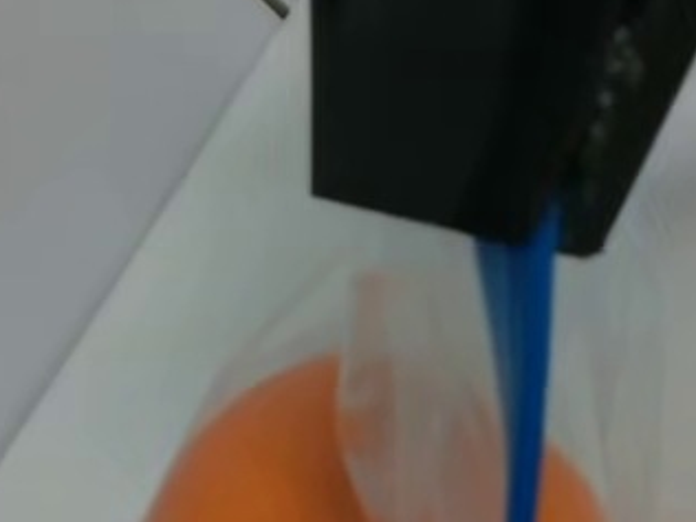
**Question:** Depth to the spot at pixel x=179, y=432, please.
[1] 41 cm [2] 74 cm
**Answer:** 1

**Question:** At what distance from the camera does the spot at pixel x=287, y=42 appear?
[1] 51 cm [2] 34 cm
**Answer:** 1

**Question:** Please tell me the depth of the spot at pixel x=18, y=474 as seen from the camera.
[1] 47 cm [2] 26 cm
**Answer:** 1

